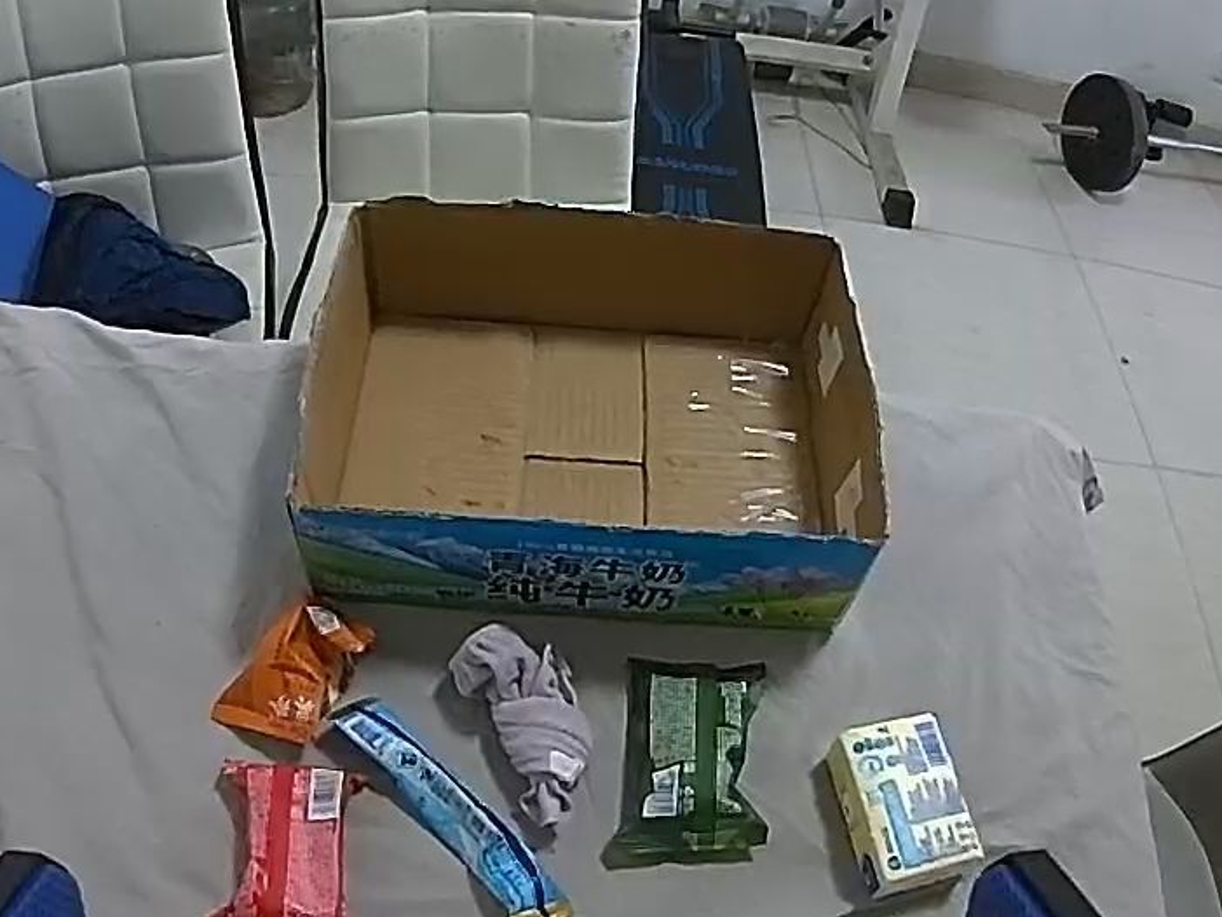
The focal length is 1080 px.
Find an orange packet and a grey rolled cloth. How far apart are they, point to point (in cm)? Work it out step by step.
Orange packet: pixel (286, 668), depth ≈ 57.4 cm
Grey rolled cloth: pixel (527, 729), depth ≈ 56.2 cm
Gap in the image plane ≈ 13.5 cm
Depth gap = 57.4 - 56.2 = 1.2 cm
Straight-line distance = √(gap in the image plane² + depth gap²) = √(13.5² + 1.2²) = 13.6 cm
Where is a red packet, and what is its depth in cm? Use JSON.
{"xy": [286, 869], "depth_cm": 51.1}
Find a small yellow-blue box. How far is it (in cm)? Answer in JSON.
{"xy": [905, 828], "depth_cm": 52.0}
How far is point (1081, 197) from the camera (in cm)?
210.2
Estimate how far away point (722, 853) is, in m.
0.55
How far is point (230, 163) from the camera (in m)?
1.17
